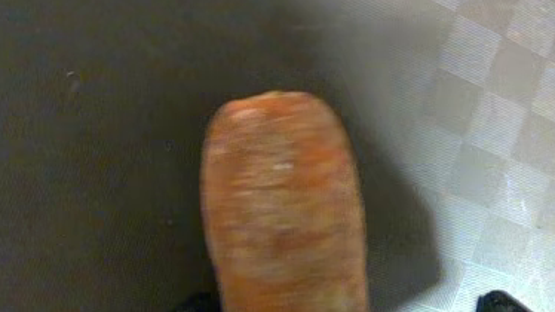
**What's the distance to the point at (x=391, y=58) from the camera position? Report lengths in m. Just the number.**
0.101

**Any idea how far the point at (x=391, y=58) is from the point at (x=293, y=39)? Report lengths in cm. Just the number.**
2.1

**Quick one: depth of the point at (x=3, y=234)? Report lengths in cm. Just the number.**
9.7

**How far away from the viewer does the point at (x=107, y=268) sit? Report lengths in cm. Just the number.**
9.9

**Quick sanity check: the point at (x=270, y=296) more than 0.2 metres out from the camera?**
no

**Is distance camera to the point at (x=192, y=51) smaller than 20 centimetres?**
yes

